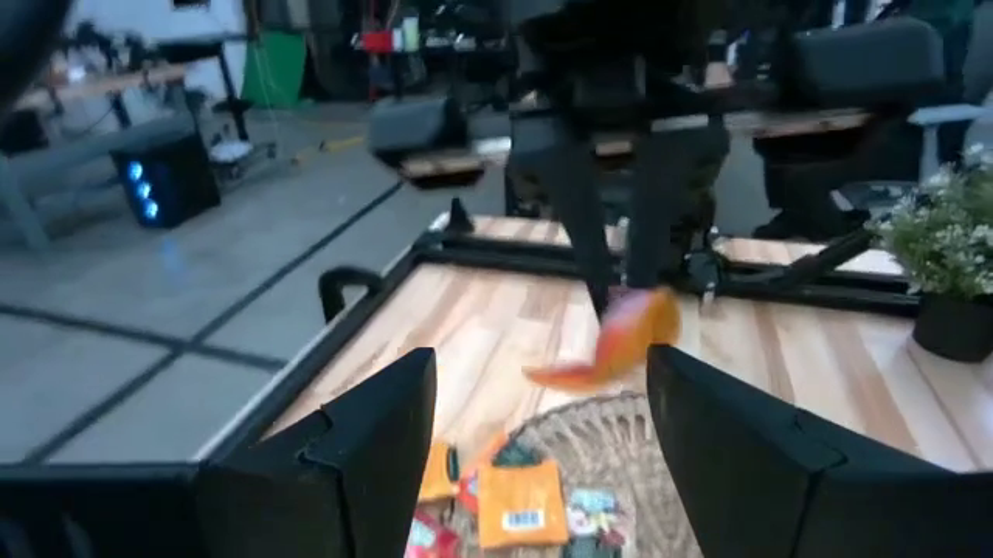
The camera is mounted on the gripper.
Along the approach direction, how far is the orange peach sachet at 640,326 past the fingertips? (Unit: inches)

Around 1.9 inches to go.

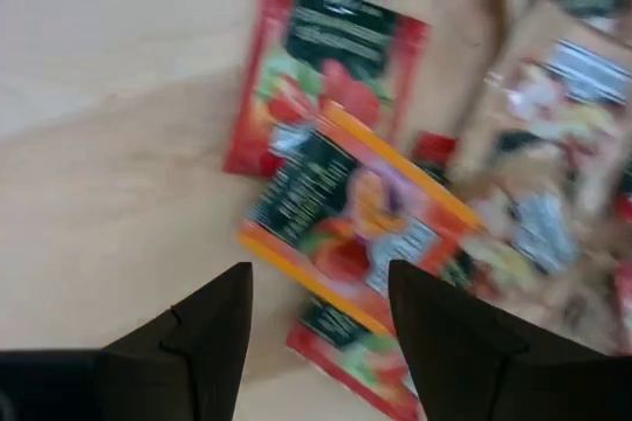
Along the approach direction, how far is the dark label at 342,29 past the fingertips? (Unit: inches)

Around 2.5 inches to go.

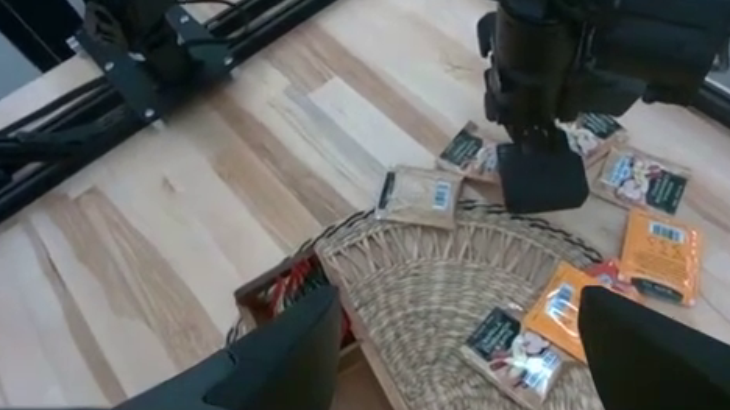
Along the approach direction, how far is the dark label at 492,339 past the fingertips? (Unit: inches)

Around 10.0 inches to go.

